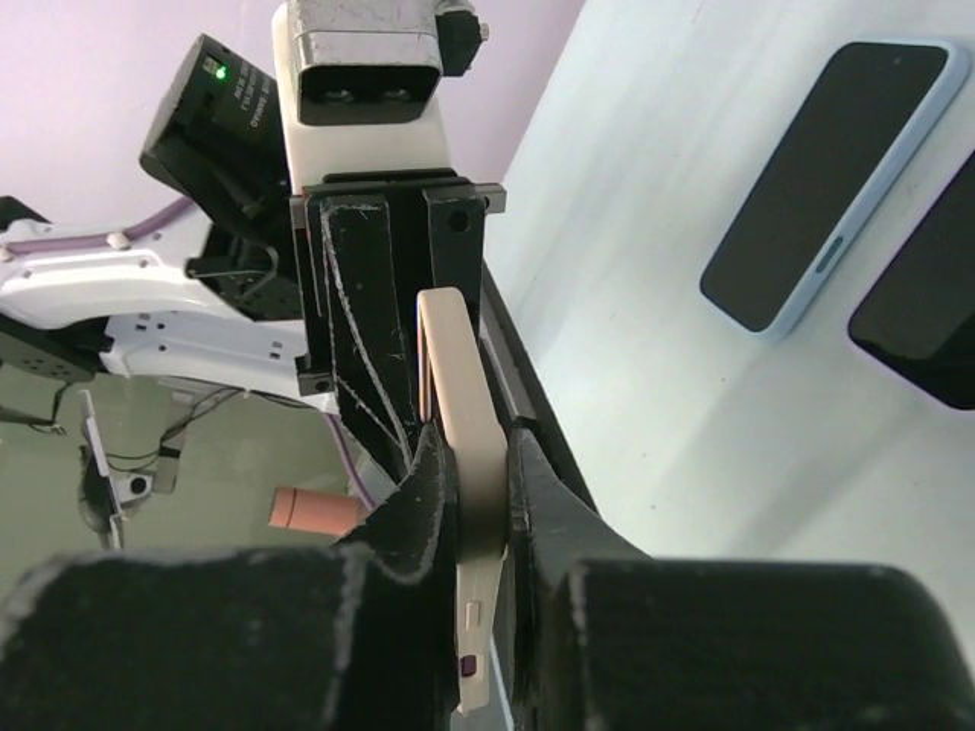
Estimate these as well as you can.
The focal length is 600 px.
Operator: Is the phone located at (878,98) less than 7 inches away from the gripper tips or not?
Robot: No.
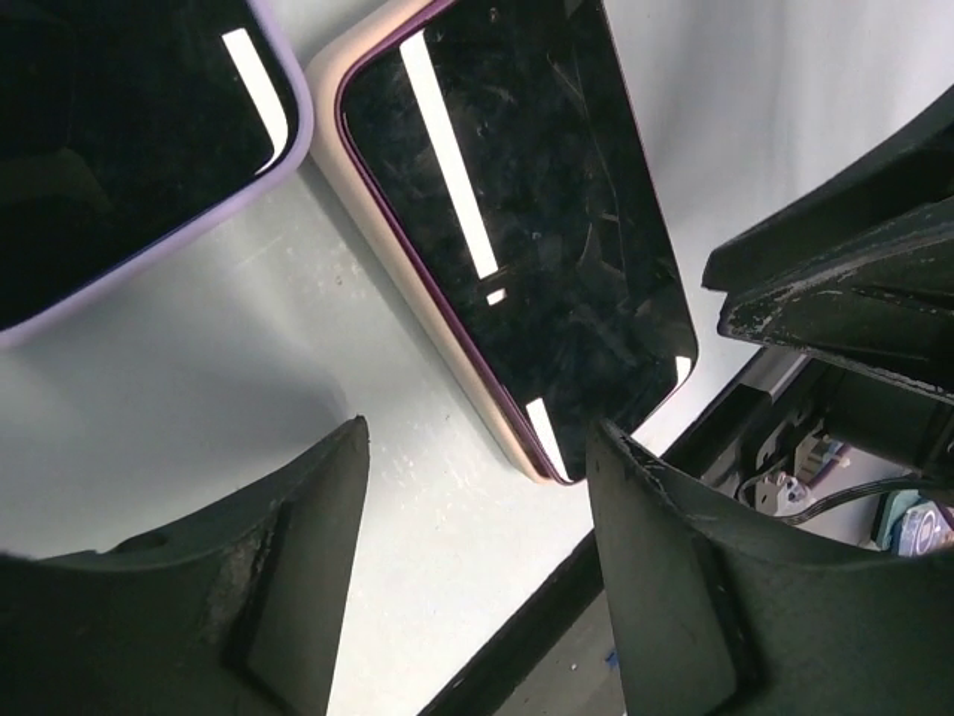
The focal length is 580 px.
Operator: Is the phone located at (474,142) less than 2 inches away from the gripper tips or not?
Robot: No.
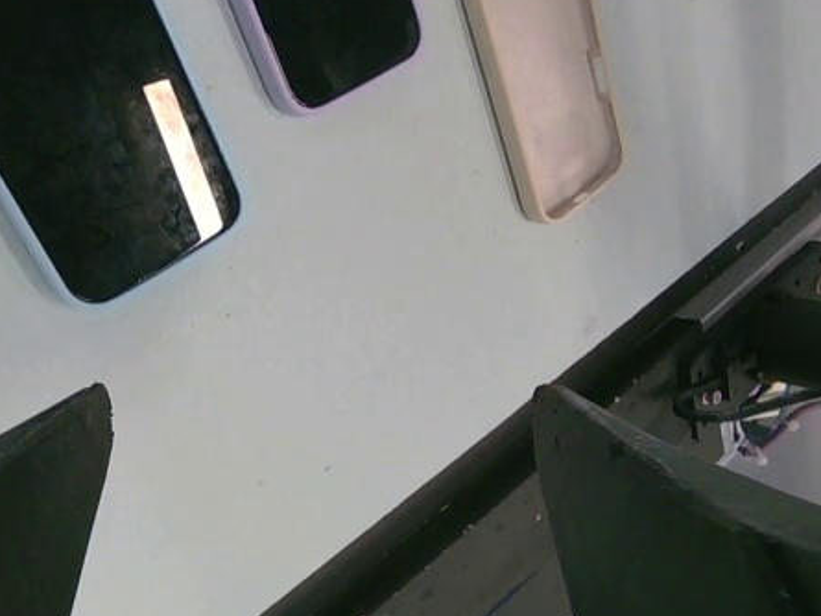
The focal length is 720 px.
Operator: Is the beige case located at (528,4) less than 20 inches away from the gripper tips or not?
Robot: Yes.
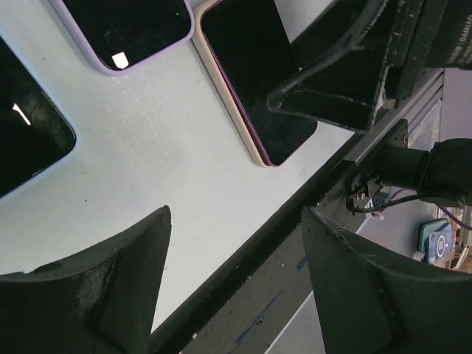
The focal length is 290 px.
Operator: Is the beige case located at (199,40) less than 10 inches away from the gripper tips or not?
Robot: Yes.
